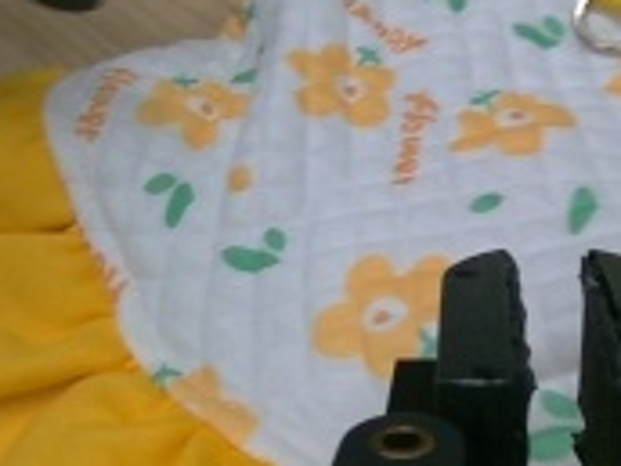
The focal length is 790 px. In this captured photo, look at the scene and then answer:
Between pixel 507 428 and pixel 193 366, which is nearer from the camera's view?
pixel 507 428

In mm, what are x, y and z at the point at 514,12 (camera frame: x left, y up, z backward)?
(-58, 63, -219)

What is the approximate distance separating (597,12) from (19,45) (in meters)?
0.193

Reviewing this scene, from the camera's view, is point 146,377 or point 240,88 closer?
point 146,377

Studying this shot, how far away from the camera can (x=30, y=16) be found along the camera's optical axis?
11.99 inches

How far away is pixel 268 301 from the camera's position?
171mm

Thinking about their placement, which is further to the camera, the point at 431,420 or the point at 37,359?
the point at 37,359

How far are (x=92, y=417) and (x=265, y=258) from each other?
47mm

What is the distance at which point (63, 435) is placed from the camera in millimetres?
162

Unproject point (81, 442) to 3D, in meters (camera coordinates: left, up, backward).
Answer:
(0.042, -0.040, -0.158)

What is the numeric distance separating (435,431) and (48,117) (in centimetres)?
18.0

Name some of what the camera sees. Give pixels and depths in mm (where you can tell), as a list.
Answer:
- metal ring (608, 19)
- dress (438, 106): 199 mm

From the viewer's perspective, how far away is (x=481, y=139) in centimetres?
18.6

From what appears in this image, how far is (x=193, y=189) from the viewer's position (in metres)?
0.201

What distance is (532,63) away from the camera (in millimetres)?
204

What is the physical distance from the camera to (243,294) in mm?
175

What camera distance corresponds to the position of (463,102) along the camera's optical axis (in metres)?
0.198

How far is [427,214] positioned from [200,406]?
0.062 metres
